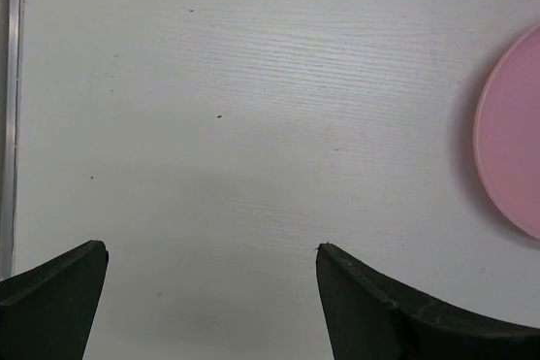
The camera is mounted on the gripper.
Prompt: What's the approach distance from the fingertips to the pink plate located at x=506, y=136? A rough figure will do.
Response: 17 cm.

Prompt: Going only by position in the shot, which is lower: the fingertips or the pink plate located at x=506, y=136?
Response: The fingertips.

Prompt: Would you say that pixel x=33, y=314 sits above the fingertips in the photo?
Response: No.

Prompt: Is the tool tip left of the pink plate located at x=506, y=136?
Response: Yes.

